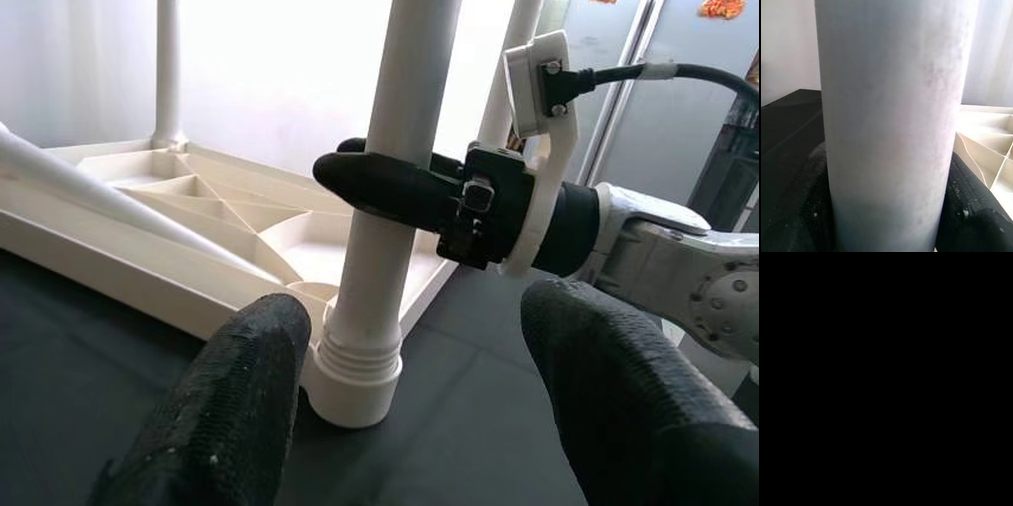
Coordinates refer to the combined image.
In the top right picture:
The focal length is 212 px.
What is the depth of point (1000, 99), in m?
0.610
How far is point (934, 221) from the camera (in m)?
0.061
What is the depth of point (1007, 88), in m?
0.595
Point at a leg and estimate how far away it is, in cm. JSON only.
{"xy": [890, 120], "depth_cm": 5.0}
